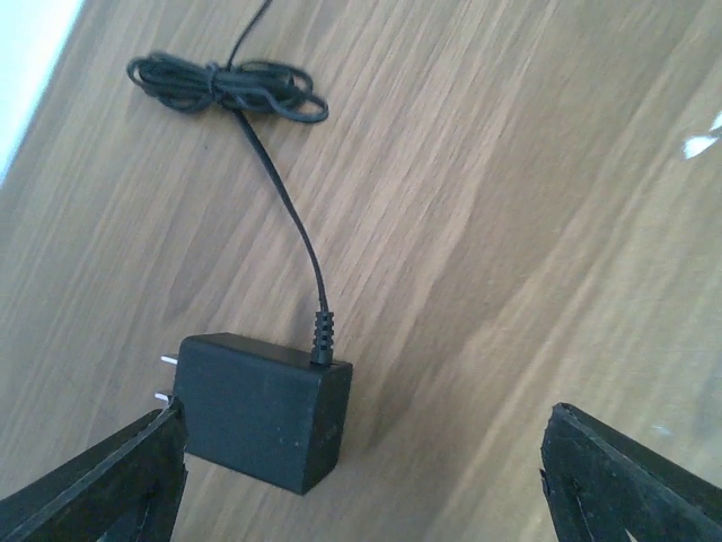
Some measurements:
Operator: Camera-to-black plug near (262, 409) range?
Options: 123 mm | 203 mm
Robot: 123 mm
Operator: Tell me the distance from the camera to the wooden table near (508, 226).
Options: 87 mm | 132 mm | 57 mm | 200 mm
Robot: 132 mm
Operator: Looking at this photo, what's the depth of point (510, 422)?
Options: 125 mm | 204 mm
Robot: 125 mm
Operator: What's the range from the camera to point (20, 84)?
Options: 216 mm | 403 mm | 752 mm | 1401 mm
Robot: 216 mm
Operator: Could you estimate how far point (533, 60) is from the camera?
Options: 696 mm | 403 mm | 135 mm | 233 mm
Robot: 135 mm
